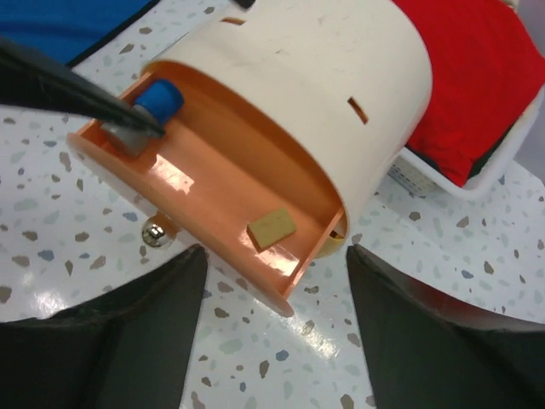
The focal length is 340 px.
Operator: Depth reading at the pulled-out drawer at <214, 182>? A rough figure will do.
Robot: Approx. 269 mm
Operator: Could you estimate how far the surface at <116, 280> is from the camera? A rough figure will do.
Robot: Approx. 398 mm
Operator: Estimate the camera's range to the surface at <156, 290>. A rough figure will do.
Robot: Approx. 92 mm
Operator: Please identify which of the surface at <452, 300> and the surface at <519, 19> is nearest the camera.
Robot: The surface at <452, 300>
